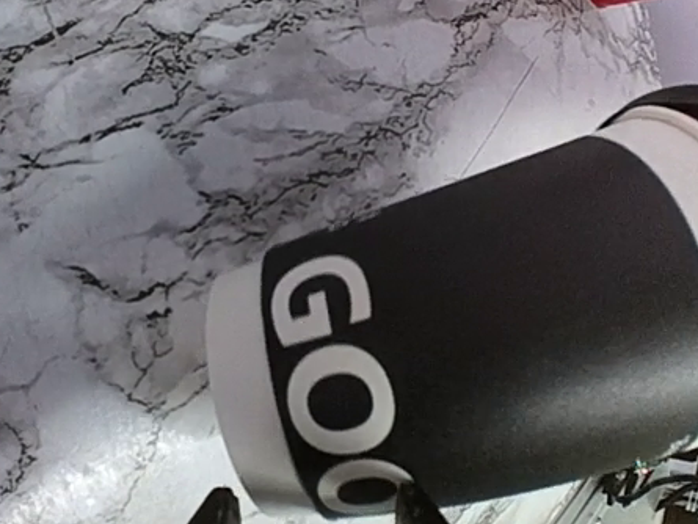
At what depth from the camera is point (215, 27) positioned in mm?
134

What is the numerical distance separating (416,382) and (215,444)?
7.8 cm

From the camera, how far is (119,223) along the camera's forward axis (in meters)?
0.12

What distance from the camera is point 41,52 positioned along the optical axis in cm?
10.2

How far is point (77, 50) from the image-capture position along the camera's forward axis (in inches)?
4.27

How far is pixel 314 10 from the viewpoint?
15.8cm

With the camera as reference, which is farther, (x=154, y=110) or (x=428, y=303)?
(x=154, y=110)

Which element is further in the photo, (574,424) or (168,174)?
(168,174)

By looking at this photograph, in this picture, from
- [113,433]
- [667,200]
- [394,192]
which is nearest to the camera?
[667,200]

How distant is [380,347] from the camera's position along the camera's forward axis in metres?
0.09

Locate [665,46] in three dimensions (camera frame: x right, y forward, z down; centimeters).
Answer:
(37.0, 50.3, -24.1)

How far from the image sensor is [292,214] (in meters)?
0.16

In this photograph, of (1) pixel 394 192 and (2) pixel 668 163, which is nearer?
(2) pixel 668 163

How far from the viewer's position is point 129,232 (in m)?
0.12

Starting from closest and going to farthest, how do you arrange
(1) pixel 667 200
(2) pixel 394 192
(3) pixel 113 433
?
1. (1) pixel 667 200
2. (3) pixel 113 433
3. (2) pixel 394 192

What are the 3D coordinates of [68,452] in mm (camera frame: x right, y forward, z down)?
(-68, 112, 48)

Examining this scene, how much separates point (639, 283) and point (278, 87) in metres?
0.11

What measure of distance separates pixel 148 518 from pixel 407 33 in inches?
7.34

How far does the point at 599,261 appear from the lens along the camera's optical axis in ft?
0.29

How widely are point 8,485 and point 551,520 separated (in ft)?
1.08

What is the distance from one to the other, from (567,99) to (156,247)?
0.868 ft

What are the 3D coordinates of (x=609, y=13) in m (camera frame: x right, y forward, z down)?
(0.217, 0.366, -0.199)

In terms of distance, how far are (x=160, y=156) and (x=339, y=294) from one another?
6.5 centimetres
